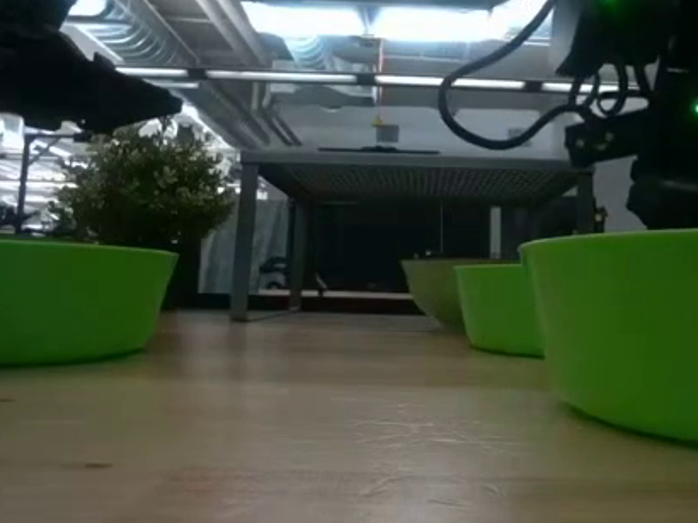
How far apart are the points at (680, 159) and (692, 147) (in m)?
0.010
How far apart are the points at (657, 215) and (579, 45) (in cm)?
11.4
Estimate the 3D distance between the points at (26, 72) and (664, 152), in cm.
41.4
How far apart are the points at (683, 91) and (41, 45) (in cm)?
40.6
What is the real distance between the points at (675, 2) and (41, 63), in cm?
39.1
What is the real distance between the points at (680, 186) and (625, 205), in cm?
3.0
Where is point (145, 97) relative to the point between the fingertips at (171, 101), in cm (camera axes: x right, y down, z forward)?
-0.8, 0.3, -2.1
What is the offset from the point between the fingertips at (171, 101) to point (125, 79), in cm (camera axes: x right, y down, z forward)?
-1.9, -0.9, -2.7
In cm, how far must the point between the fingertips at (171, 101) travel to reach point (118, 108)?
3.8
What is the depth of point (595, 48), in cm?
34.0
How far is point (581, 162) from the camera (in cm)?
39.1
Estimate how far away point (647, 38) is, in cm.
33.4
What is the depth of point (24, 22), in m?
0.383
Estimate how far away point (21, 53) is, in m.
0.348
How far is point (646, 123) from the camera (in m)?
0.364
